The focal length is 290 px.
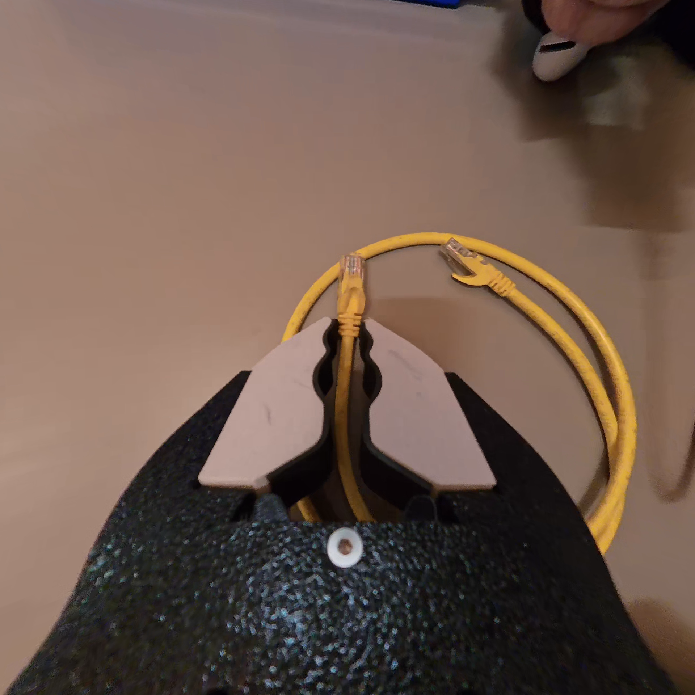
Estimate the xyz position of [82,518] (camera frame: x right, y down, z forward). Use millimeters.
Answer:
(-114, 74, 126)

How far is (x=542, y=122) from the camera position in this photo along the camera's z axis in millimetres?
169

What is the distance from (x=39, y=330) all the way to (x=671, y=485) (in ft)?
1.017

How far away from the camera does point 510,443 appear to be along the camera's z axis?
0.071m

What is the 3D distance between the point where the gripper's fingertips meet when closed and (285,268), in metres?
0.043

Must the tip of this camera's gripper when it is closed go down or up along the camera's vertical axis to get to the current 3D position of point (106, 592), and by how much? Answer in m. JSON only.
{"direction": "down", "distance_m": 0.050}

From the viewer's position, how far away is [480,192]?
0.526ft

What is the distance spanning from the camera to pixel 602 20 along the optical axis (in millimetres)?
132

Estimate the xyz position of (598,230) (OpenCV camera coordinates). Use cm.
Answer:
(13.9, -6.5, 16.1)

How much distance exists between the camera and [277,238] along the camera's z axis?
0.150 m

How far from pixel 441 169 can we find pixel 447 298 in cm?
7.4

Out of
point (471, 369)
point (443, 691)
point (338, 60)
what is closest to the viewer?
point (443, 691)

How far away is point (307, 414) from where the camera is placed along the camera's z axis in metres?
0.079

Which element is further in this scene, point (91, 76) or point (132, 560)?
point (91, 76)

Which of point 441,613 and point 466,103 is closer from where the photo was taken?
point 441,613

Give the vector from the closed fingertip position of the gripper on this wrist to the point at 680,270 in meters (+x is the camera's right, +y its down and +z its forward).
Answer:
(0.183, -0.032, 0.017)

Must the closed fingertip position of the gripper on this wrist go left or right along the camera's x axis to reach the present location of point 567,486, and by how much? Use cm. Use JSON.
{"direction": "right", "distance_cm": 10.5}

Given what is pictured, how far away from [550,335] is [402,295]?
3.04 inches

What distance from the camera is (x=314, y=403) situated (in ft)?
0.269

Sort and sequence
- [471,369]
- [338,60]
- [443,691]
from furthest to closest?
1. [338,60]
2. [471,369]
3. [443,691]

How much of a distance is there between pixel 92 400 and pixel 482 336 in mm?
188

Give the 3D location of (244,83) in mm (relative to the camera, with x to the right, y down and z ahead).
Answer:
(-57, -147, 162)

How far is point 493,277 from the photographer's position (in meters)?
0.144

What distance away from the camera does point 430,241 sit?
151 mm

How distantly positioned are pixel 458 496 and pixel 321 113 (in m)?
0.194

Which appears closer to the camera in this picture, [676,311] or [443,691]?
[443,691]

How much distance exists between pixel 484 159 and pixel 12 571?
0.972 ft
